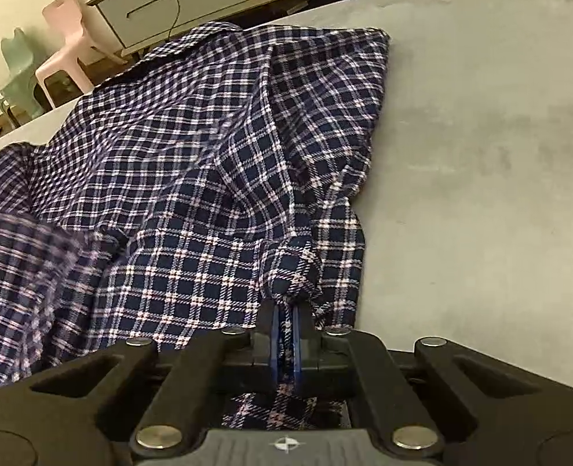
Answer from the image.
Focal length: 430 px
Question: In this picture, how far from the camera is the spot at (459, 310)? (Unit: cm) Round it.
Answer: 16 centimeters

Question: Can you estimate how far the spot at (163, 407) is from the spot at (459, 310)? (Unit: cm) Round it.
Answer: 13 centimeters

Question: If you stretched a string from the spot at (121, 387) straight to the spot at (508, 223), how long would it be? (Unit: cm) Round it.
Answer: 17 centimeters

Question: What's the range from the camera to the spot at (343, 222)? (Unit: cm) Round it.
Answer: 21 centimeters

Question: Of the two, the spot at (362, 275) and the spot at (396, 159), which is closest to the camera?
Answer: the spot at (362, 275)

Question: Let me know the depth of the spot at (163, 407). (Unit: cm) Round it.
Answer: 6 centimeters

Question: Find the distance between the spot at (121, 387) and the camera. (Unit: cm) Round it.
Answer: 7 centimeters

